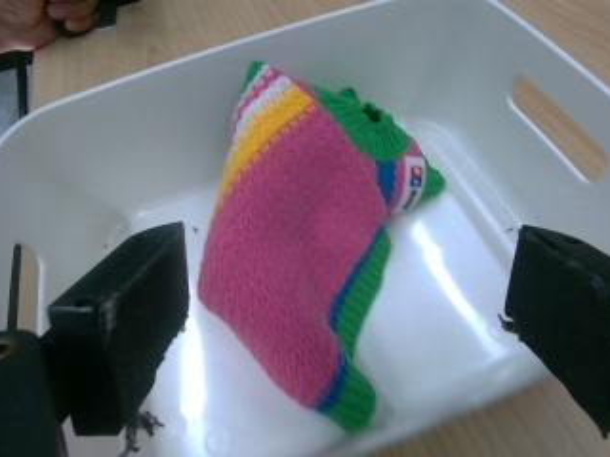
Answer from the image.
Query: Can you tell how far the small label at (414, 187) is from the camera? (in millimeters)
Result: 247 mm
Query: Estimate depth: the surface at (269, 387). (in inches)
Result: 8.6 in
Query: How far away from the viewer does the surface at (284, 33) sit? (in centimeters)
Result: 23.1 cm
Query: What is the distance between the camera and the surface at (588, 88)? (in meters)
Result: 0.184 m
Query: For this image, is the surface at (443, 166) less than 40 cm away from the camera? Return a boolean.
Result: true
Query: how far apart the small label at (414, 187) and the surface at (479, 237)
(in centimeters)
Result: 5.0 cm
